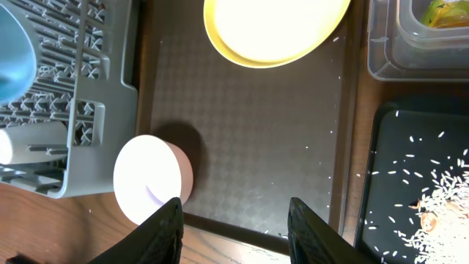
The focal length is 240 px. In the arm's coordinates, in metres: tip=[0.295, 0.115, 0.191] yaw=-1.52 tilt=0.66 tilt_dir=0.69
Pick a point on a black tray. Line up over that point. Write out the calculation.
Black tray: at (432, 114)
Going straight down, the gripper lands at: (305, 176)
Gap right in the picture ≈ 0.120 m
Gap up in the picture ≈ 0.064 m
Picture right, in the arm's axes = (cos(yaw), sin(yaw)) = (cos(-1.52), sin(-1.52)) = (0.051, -0.999)
Picture up, in the arm's axes = (-sin(yaw), cos(yaw)) = (0.999, 0.051)
Move = gap right * picture right + gap up * picture up = 0.120 * (0.051, -0.999) + 0.064 * (0.999, 0.051) = (0.070, -0.117) m
Target = tip + move = (0.295, 0.115) + (0.070, -0.117) = (0.365, -0.002) m
Distance to move = sqrt(0.070^2 + (-0.117)^2) = 0.136 m
Already lined up (within 0.02 m)? 0.136 >= 0.02, so no
